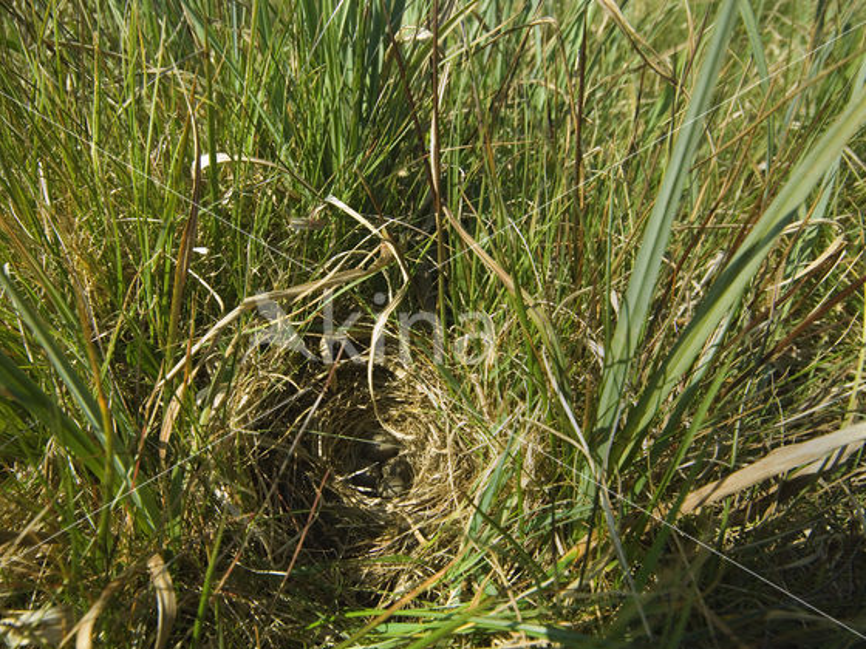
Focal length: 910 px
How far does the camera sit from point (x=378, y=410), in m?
0.472 m
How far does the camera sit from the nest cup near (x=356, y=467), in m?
0.468 m
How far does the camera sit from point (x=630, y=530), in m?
0.364 m
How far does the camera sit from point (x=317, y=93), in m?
0.445 m
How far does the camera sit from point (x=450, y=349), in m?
0.443 m
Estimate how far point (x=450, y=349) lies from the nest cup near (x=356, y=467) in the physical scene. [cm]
8.1 cm
